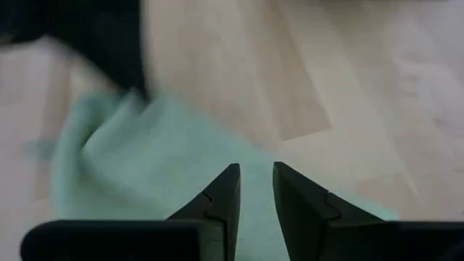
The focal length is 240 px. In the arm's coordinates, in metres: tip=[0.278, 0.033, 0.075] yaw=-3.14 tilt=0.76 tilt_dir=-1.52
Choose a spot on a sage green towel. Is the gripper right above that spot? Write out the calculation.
Sage green towel: pixel (145, 159)
Where the gripper would land: (251, 197)
Offset right in the picture ≈ -0.091 m
Offset up in the picture ≈ 0.031 m
Picture right, in the arm's axes = (cos(yaw), sin(yaw)) = (cos(-3.14), sin(-3.14)) = (-1.000, -0.002)
Picture up, in the arm's axes = (-sin(yaw), cos(yaw)) = (0.002, -1.000)
Move = offset right × picture right + offset up × picture up = -0.091 × (-1.000, -0.002) + 0.031 × (0.002, -1.000) = (0.091, -0.031) m
New position = tip + move = (0.278, 0.033) + (0.091, -0.031) = (0.369, 0.002) m
Distance to move = √(0.091² + (-0.031)²) = 0.096 m
Lined up (within 0.02 m)? 0.096 ≥ 0.02, so no
